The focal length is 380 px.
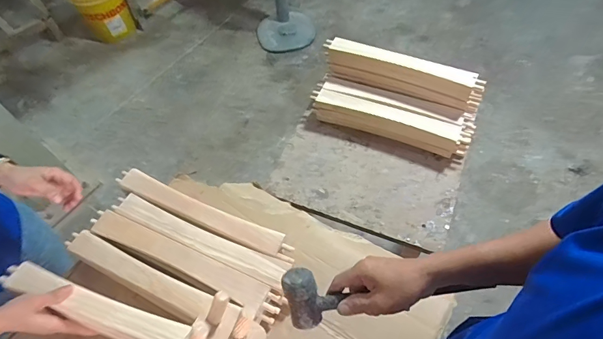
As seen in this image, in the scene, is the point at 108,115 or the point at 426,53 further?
the point at 426,53

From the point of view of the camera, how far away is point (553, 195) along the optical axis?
5.390 feet

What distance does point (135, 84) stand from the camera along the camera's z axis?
2.032 meters

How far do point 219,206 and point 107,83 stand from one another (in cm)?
172.6

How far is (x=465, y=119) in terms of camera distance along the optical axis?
3.121 ft

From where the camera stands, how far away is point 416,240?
871mm

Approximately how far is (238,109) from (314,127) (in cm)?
106.4

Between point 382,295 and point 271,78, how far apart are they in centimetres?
186.0

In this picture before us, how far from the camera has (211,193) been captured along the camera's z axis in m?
0.814

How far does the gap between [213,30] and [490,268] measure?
87.73 inches

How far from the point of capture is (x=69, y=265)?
95.8cm

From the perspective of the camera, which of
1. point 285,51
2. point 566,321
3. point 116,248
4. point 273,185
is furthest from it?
point 285,51

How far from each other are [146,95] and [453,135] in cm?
157.2

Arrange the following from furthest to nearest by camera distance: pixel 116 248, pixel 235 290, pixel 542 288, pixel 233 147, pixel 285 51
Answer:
pixel 285 51 → pixel 233 147 → pixel 116 248 → pixel 235 290 → pixel 542 288

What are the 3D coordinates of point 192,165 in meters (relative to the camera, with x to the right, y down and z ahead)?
(-0.514, -0.020, 1.809)

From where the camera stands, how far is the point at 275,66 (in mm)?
2201

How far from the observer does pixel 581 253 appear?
0.844ft

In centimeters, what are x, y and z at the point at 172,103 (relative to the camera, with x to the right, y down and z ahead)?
(-65.5, -33.7, 195.4)

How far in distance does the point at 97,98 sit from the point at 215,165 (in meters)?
0.847

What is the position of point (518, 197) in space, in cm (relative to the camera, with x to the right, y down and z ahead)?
(93.5, 11.9, 165.7)

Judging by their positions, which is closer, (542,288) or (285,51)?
(542,288)

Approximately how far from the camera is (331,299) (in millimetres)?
551
